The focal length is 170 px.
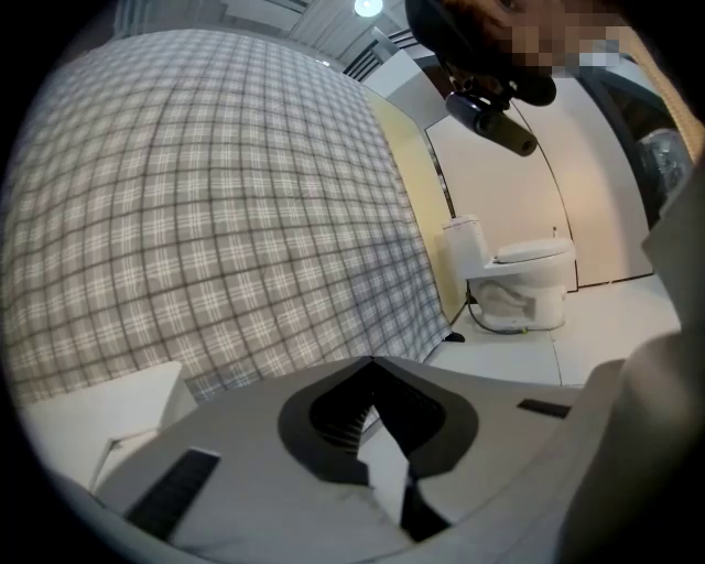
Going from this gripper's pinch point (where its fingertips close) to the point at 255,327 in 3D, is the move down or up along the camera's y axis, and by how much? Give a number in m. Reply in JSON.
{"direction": "down", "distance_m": 0.045}

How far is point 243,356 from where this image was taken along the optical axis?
0.924ft

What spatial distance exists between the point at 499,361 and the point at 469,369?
14.3cm

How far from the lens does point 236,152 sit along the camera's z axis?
280 mm

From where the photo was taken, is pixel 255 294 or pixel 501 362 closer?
pixel 255 294

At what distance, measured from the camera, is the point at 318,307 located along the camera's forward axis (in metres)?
0.380

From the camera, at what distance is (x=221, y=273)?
0.892 feet

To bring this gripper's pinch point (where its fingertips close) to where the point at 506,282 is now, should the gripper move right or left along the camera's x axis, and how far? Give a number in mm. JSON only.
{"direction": "right", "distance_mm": 702}

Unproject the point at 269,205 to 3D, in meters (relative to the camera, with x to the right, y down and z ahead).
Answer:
(-0.189, -0.164, 0.324)

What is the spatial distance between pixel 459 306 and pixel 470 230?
536mm

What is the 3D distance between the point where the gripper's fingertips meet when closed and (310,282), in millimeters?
286

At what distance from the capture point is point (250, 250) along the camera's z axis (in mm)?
305

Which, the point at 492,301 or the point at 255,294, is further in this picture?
the point at 492,301

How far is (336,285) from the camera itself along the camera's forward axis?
0.413 metres

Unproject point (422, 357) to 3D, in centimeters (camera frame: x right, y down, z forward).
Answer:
(28.5, 33.0, 64.1)

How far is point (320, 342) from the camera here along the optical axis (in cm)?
37.1

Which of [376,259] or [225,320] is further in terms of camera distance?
[376,259]

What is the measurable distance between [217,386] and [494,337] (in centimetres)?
106.2

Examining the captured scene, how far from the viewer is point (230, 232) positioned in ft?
0.926

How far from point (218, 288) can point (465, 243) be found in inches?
35.10

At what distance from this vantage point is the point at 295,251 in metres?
0.353

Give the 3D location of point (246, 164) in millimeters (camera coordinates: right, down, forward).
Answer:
(-249, -264, 294)

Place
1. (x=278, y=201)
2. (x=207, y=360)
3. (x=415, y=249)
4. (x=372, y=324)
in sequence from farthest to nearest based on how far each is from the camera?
(x=415, y=249), (x=372, y=324), (x=278, y=201), (x=207, y=360)

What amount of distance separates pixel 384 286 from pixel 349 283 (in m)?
0.138

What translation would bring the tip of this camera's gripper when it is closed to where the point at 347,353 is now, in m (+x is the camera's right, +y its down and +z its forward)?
(-0.028, 0.139, 0.306)

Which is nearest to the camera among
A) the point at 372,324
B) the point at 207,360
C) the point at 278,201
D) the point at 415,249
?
the point at 207,360

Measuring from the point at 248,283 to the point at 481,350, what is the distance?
910 mm
